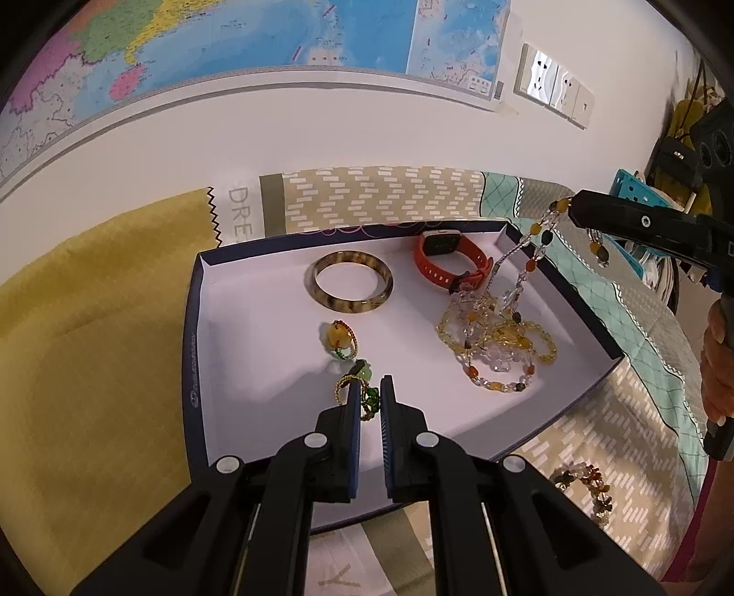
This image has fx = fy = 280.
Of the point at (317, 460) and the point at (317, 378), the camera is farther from the point at (317, 378).
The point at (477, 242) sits 10.5 inches from the camera.
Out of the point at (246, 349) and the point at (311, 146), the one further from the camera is the point at (311, 146).
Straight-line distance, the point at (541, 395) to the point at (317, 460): 6.5 inches.
